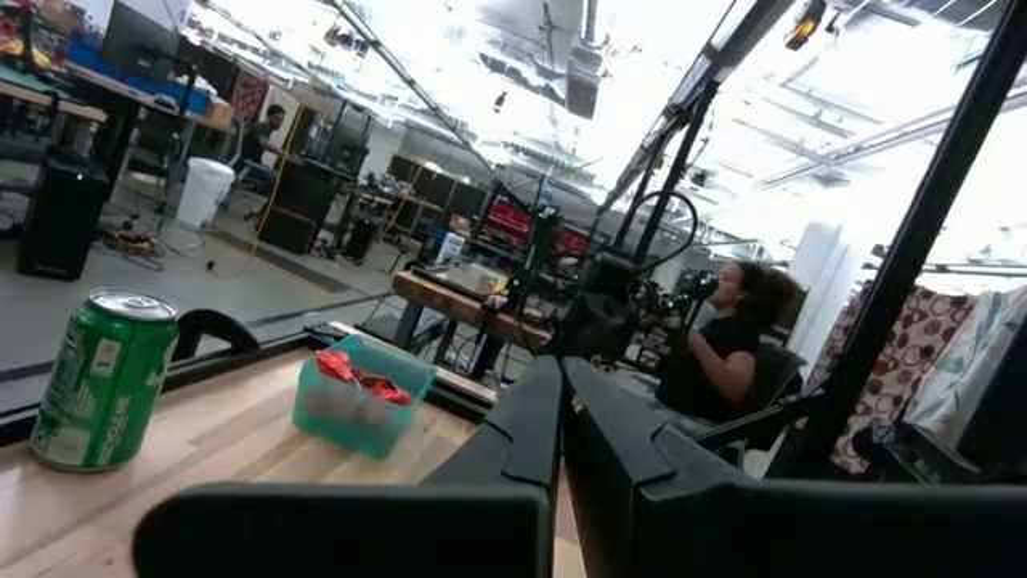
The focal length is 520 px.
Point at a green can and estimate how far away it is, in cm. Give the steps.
Position in the image: (105, 386)
Endpoints: (75, 469), (137, 293)
Apparent span = √((137 − 75)² + (469 − 293)²) = 187 px
Physical span ≈ 12.8 cm
Distance from the camera = focal length × physical span / apparent span = 520 × 12.8 / 187 = 35.6 cm
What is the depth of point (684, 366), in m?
1.932
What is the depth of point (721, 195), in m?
5.172
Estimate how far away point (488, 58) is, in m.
5.302
